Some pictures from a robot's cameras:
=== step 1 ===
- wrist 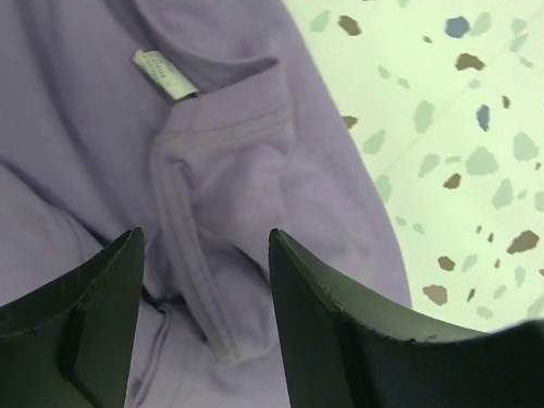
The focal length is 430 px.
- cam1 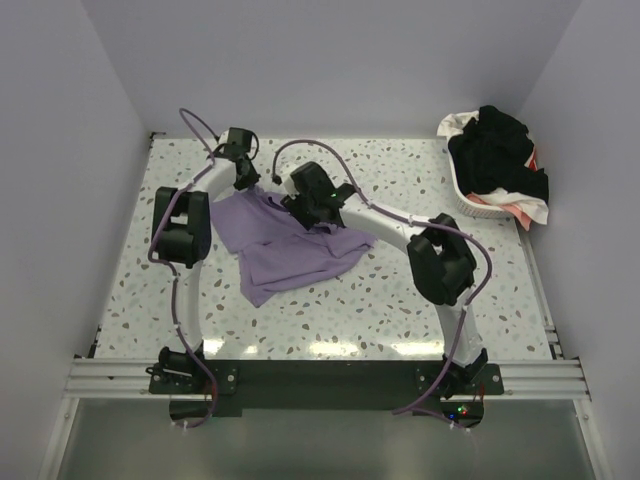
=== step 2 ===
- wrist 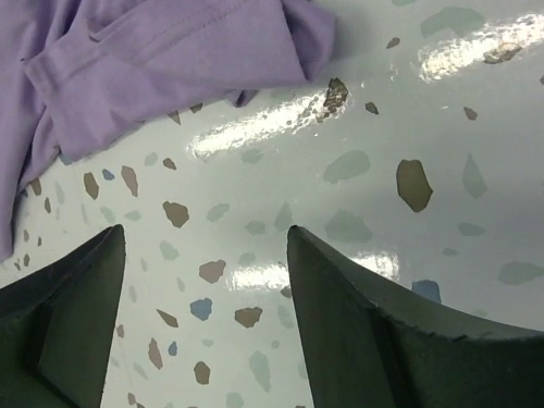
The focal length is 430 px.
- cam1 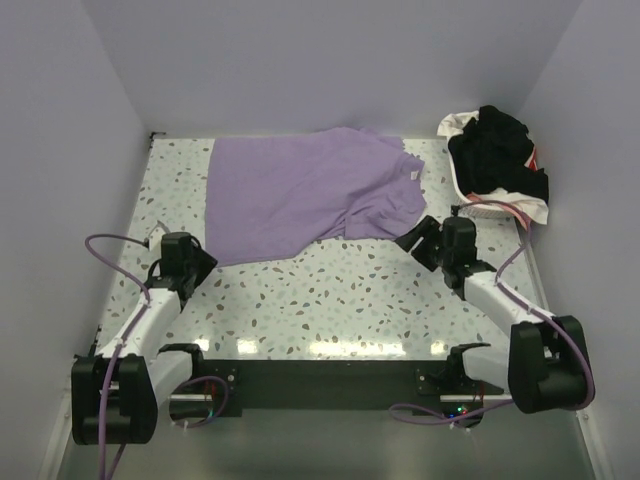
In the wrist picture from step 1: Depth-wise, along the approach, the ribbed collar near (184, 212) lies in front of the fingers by 3.1 cm.
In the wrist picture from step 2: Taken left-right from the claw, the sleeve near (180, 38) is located 1.1 cm left.
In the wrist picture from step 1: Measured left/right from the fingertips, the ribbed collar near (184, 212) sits 1.0 cm left.
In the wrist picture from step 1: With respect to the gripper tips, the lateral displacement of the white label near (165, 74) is 1.9 cm left.
